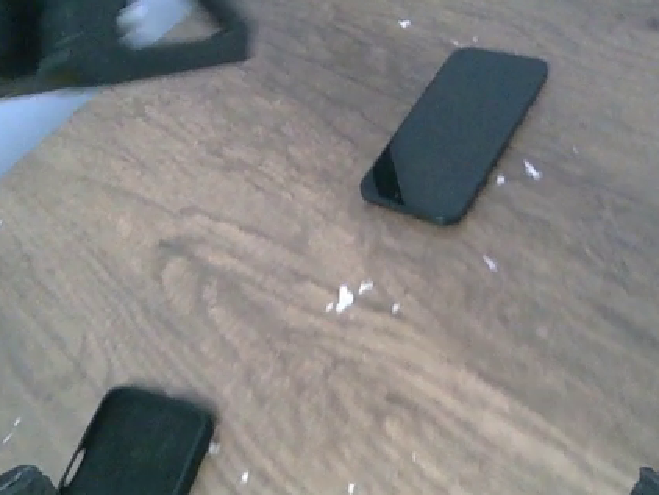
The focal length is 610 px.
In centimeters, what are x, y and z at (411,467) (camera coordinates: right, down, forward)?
(4.1, 11.0, 29.7)

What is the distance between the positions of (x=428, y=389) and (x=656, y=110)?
0.736 feet

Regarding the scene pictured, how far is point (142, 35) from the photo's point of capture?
639 millimetres

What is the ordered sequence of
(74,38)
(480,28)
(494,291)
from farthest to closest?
1. (480,28)
2. (494,291)
3. (74,38)

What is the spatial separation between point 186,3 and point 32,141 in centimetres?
21.4

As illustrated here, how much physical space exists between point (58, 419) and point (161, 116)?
26.1 cm

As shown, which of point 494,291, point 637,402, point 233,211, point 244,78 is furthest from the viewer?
point 244,78

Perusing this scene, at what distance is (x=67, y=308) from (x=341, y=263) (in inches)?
7.88

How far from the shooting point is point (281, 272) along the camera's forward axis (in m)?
0.389

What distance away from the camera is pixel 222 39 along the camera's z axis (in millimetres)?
209

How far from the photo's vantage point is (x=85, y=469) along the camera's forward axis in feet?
1.133

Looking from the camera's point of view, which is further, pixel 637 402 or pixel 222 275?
pixel 222 275

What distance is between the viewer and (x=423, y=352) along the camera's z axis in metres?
0.330

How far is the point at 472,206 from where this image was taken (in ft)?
1.228

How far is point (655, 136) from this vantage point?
1.194ft

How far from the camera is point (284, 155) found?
448mm

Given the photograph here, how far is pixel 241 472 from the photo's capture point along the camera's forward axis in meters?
0.321

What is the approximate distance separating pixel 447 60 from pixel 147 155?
0.243 meters

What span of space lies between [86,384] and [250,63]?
0.960ft

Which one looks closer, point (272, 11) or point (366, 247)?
point (366, 247)

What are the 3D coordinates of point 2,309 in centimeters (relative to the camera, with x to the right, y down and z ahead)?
(-24.1, 4.6, 44.6)

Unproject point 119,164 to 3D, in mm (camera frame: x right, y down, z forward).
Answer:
(-170, -66, 498)
